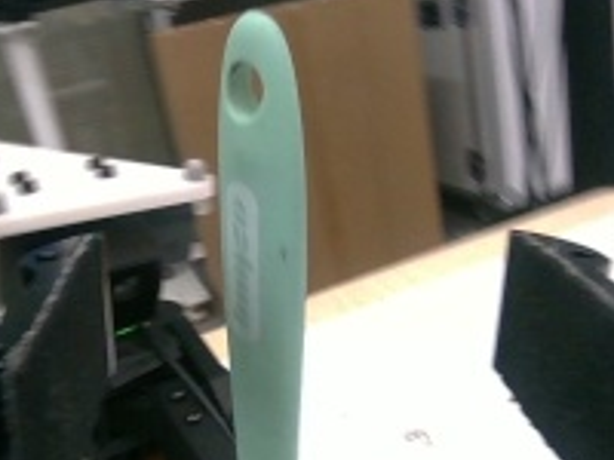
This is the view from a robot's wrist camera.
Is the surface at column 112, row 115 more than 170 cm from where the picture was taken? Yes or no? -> yes
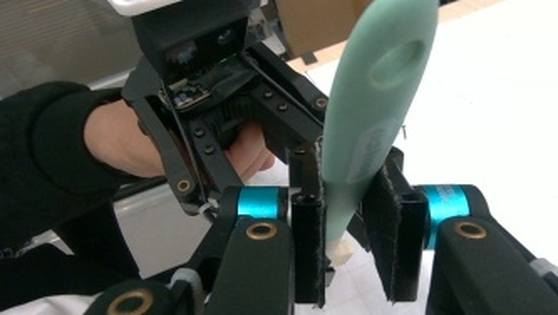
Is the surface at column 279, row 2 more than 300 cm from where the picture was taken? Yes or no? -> no
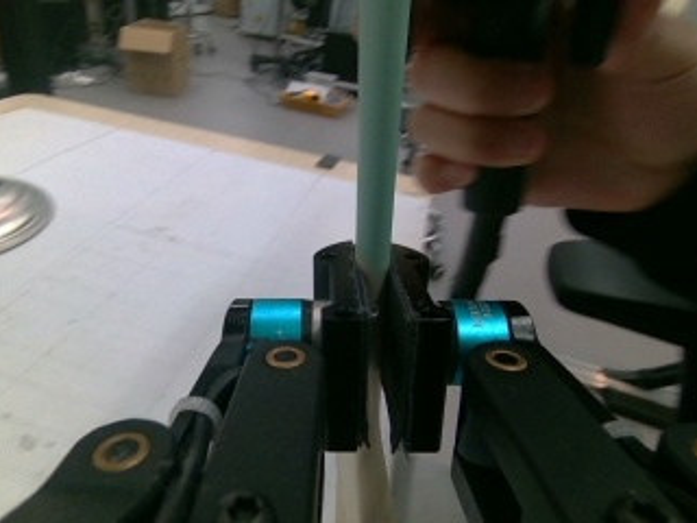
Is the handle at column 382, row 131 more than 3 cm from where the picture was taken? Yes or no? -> yes
